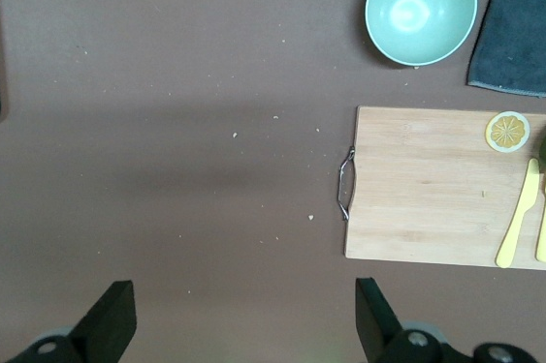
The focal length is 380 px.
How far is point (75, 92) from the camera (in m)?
0.556
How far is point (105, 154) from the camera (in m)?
0.575
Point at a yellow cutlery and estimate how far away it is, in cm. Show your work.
Position in the image: (528, 196)
Opposite edges: (502, 268), (538, 162)
Span in the image = √((538 - 502)² + (268 - 162)²) = 112 px
Physical span ≈ 16.7 cm
Distance = focal length · physical span / span in the image = 380 · 16.7 / 112 = 56.7 cm
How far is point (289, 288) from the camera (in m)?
0.606
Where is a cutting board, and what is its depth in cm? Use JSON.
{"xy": [435, 195], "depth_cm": 54.2}
